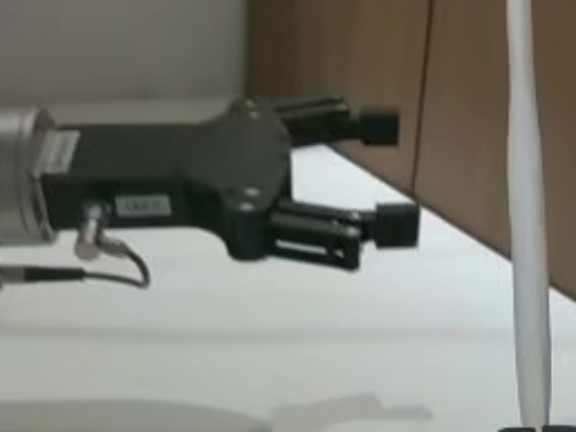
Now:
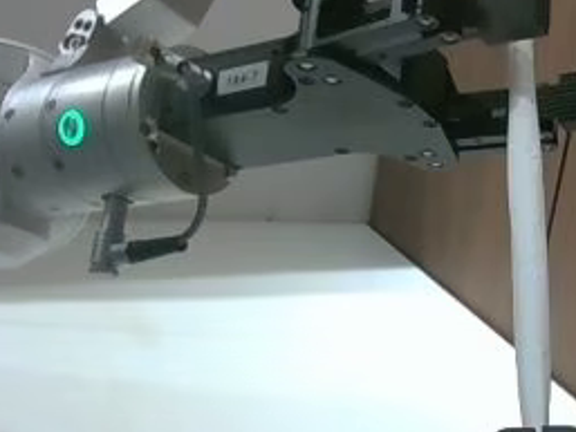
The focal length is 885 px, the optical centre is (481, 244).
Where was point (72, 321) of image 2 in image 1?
out of view
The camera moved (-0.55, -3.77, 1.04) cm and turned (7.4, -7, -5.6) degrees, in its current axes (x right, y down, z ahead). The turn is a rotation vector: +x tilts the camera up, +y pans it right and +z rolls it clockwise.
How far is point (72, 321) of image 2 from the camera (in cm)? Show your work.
Match in image 1: out of view, so can't triangulate
Estimated depth: about 71.6 cm
